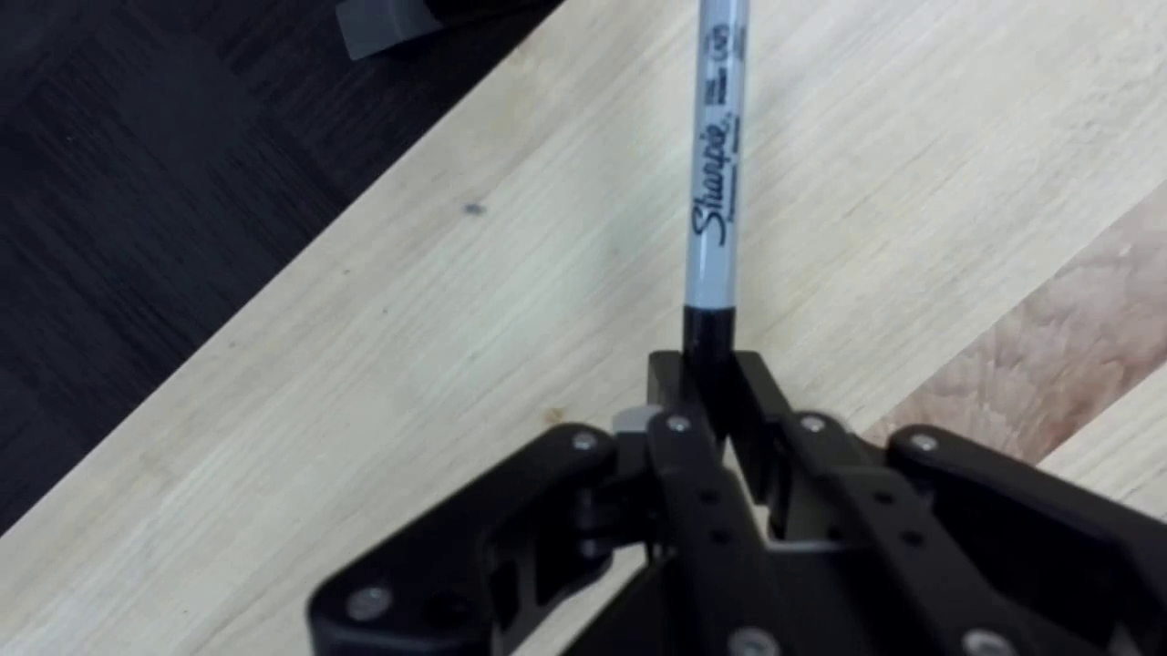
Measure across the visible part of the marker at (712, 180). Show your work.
Real size: about 1.1 cm
Edge pixels: (692, 180), (738, 182)
Size in the image = sqrt((738 - 692)^2 + (182 - 180)^2) = 46 px
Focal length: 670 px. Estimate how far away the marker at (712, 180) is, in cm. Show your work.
Depth = focal length * real size / size in the image = 670 * 1.1 / 46 = 16.0 cm
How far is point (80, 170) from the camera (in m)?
1.056
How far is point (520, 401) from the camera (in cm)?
20.2
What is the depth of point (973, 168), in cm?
19.2
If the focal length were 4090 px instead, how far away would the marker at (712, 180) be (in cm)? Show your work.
Depth = focal length * real size / size in the image = 4090 * 1.1 / 46 = 97.8 cm
